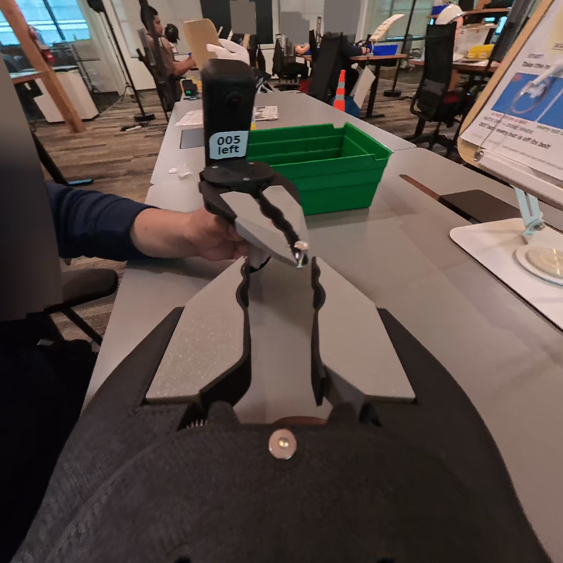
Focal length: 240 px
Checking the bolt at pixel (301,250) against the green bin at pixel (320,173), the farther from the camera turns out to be the green bin.
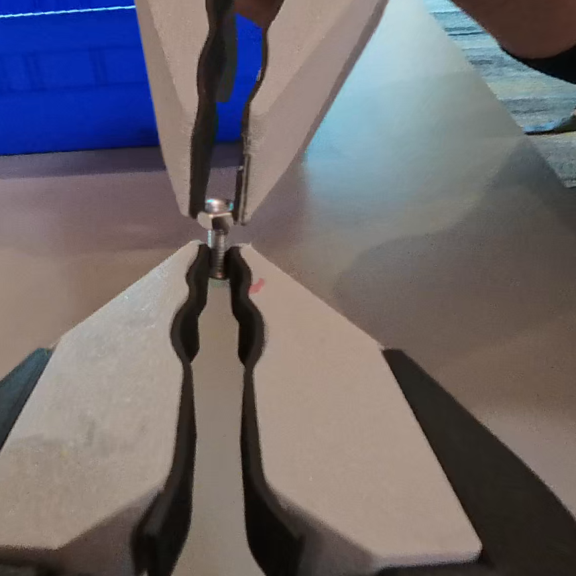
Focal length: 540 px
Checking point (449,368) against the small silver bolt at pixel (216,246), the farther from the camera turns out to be point (449,368).
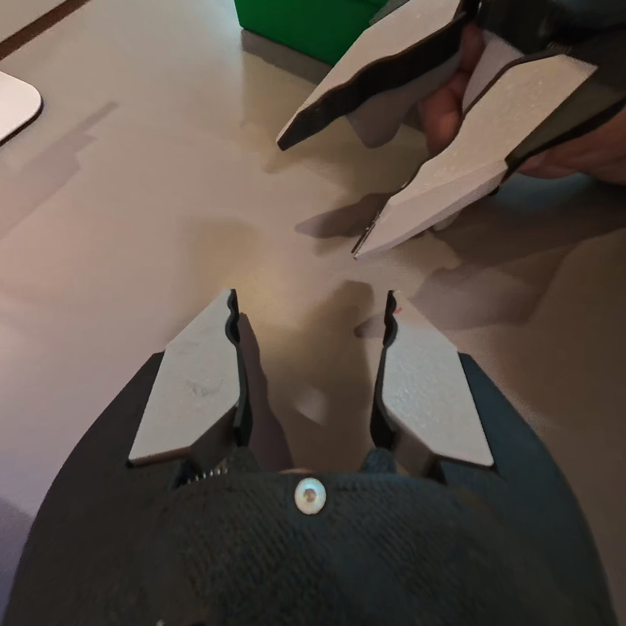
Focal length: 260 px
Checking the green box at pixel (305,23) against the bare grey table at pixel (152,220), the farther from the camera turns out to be the green box.
